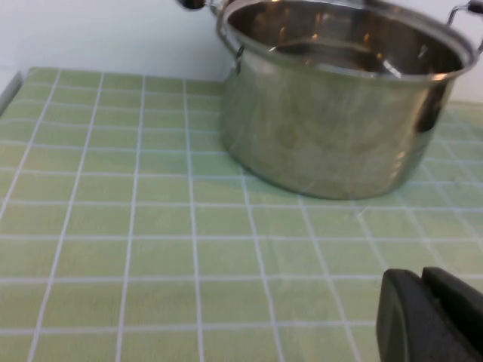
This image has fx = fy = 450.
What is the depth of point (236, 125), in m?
0.424
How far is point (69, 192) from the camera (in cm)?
38.5
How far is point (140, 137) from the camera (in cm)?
46.9
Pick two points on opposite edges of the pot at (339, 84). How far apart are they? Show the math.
Physical size: about 20.1 cm
Opposite edges: (222, 99), (447, 99)
Apparent size = 447 - 222 = 225 px
